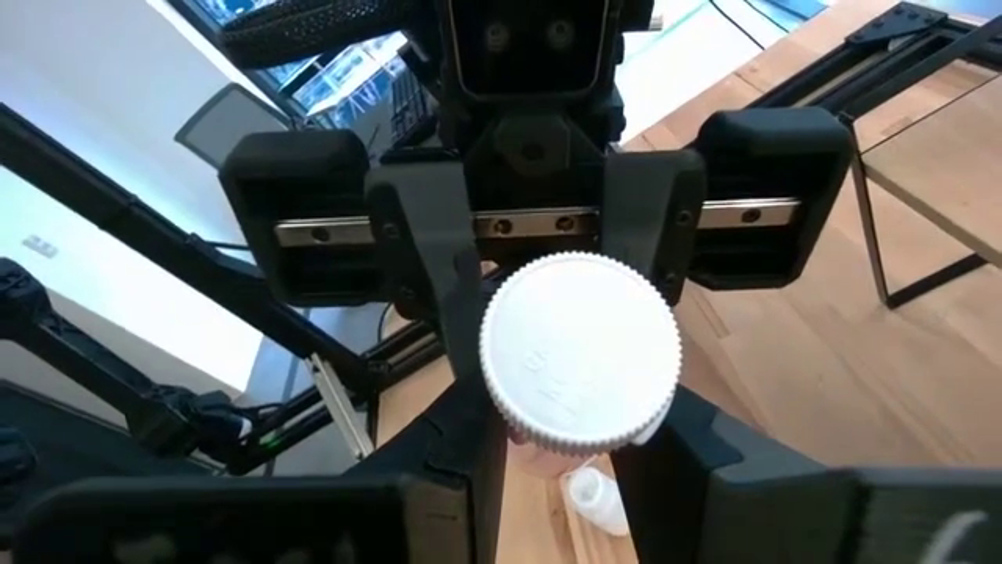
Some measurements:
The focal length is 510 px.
Q: Could you tell me whether the white cap at (580,329) would fit into a gap 4 cm wide?
A: yes
